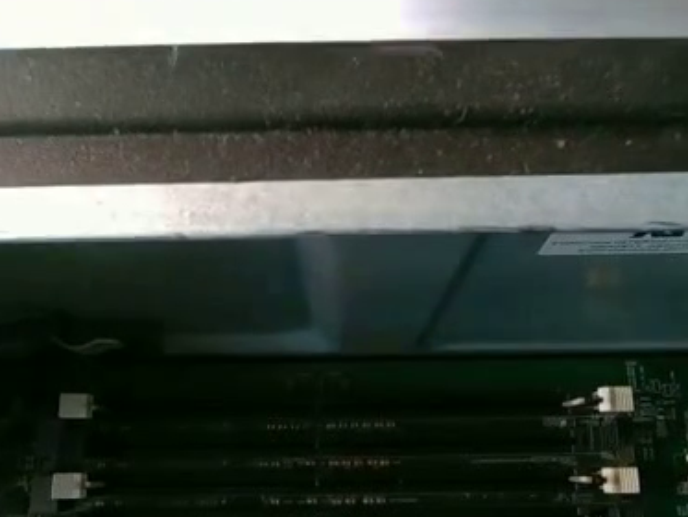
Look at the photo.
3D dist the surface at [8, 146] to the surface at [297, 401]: 0.150 metres.
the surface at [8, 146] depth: 0.067 metres.
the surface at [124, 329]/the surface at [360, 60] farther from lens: The surface at [124, 329].
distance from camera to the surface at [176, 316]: 0.172 metres.
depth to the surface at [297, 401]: 0.207 metres.
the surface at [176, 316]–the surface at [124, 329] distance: 0.020 metres.
